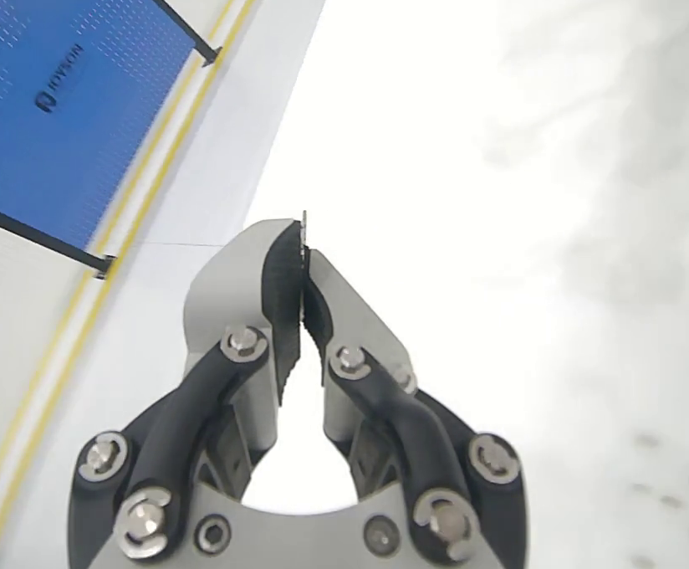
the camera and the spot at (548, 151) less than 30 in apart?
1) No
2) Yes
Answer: 2) Yes
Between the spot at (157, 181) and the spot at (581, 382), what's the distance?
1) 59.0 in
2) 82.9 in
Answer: 2) 82.9 in
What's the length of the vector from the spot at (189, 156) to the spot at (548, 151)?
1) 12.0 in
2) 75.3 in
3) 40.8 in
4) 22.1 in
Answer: 2) 75.3 in
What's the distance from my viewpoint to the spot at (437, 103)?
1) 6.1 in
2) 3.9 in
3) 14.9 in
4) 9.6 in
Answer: 3) 14.9 in
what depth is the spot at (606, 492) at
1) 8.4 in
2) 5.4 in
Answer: 1) 8.4 in
